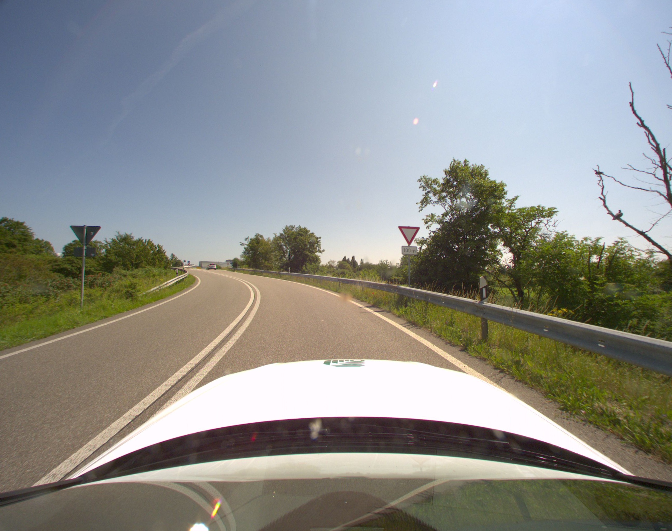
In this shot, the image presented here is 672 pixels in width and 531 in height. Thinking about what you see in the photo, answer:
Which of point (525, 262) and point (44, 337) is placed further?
point (525, 262)

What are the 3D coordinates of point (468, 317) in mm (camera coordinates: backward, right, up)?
(-5953, 3034, -1248)

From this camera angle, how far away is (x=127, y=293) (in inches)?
411

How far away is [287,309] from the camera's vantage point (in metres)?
8.87

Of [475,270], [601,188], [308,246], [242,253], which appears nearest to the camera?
[601,188]

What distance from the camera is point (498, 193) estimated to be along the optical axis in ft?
30.5

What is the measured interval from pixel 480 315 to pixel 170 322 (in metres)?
7.99

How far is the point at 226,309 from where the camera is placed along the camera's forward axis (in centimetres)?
907

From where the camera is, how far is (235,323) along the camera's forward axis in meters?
6.92

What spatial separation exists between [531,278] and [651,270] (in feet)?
7.73

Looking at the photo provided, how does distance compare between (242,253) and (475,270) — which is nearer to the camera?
(475,270)

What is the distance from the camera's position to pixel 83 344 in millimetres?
5317

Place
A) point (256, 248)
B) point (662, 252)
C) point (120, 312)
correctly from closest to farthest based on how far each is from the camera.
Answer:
point (662, 252), point (120, 312), point (256, 248)

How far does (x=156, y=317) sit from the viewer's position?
8151 millimetres

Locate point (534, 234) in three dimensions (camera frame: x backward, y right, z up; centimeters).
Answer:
(-866, 668, 101)

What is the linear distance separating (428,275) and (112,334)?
1072 cm

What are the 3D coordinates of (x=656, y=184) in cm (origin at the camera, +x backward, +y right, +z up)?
(-575, 721, 179)

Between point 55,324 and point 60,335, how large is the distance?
83 centimetres

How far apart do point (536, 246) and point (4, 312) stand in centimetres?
1673

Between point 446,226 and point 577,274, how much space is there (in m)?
4.97

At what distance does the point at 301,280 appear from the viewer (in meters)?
23.6

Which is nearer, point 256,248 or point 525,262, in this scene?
point 525,262

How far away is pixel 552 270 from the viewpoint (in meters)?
6.84
